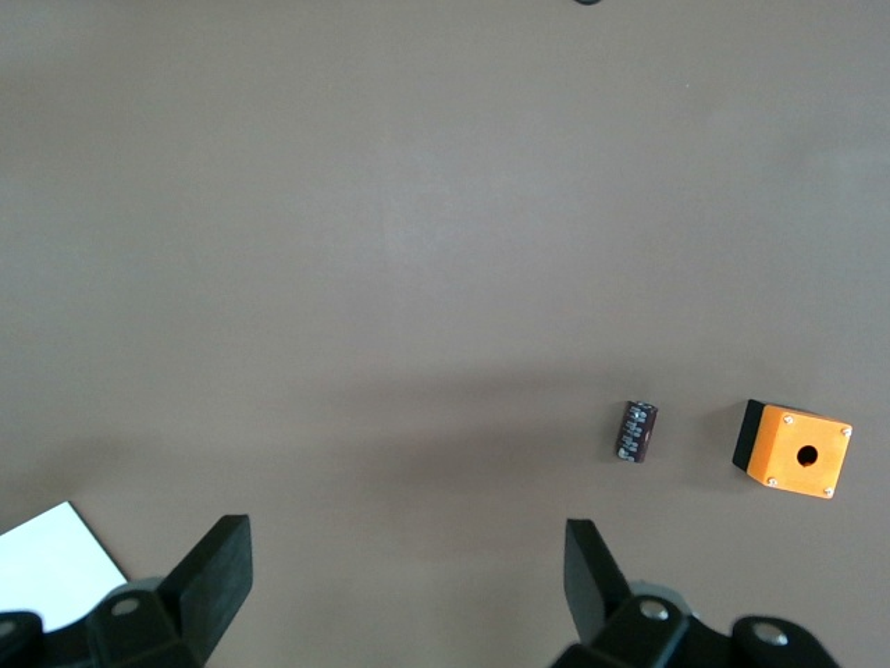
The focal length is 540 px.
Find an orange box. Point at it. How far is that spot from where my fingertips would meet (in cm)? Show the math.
Where the fingertips would meet: at (413, 532), depth ≈ 16.4 cm
Orange box: at (789, 448), depth ≈ 53.1 cm
Forward = object depth - fingertip depth = 53.1 - 16.4 = 36.7 cm
Right of the fingertips ≈ 35.0 cm
Down from the fingertips ≈ 5.2 cm
Total distance = √(forward² + right² + down²) = √(36.7² + 35.0² + 5.2²) = 51.0 cm
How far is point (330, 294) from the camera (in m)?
0.585
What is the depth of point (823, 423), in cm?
52.8
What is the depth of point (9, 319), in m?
0.595
